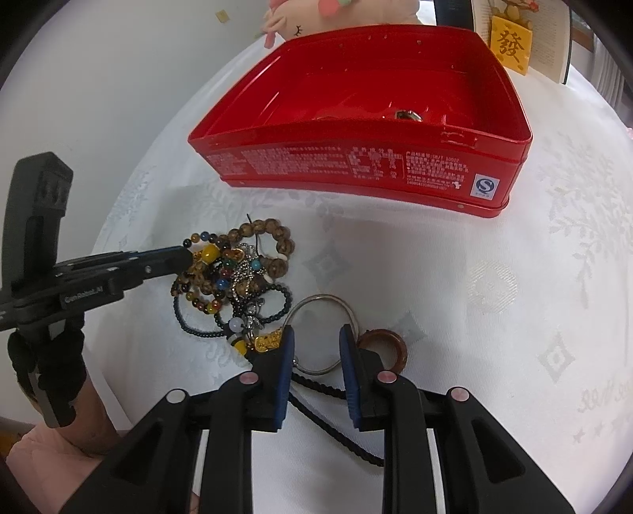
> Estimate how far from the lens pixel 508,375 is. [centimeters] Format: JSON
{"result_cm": 9.4}
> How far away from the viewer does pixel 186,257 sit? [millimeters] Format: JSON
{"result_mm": 168}
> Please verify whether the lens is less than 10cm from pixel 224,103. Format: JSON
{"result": false}
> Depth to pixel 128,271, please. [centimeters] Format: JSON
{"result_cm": 11.6}
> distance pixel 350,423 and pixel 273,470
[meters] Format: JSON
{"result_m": 0.065}
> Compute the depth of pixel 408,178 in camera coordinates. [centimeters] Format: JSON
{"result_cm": 13.2}
